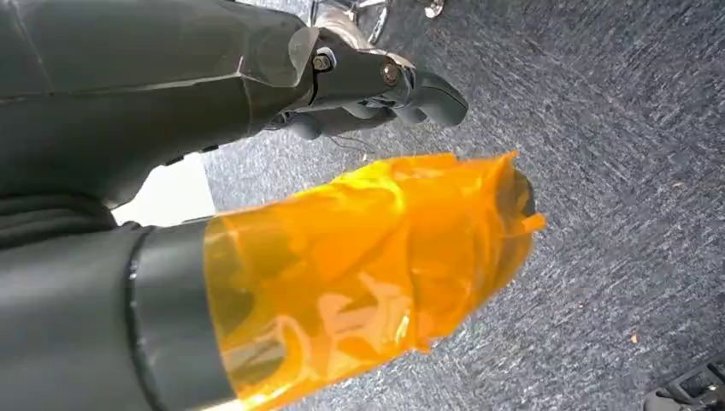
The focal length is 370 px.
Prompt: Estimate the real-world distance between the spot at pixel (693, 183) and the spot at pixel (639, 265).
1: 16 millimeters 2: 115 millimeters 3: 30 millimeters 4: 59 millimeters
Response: 2: 115 millimeters

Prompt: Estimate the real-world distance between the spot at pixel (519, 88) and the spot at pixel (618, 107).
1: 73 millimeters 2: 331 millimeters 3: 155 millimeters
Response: 3: 155 millimeters

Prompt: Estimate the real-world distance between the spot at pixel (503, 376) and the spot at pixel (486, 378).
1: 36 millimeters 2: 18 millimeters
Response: 1: 36 millimeters

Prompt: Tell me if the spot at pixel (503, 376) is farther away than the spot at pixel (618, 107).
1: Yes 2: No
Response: 1: Yes

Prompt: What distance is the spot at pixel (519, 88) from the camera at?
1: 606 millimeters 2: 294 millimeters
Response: 1: 606 millimeters

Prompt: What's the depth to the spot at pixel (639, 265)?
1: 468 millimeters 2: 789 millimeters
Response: 1: 468 millimeters

